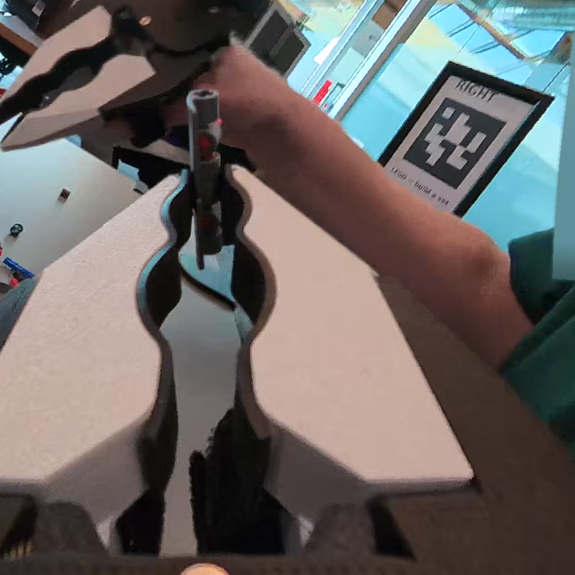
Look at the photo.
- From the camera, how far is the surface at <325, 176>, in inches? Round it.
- 16 inches
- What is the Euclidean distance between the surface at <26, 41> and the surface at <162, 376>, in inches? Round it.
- 66 inches
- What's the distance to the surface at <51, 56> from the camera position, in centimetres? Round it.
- 29 centimetres
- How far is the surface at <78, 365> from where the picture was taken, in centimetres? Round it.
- 8 centimetres
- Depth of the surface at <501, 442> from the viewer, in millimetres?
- 75 millimetres
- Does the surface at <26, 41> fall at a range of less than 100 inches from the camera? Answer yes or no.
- yes
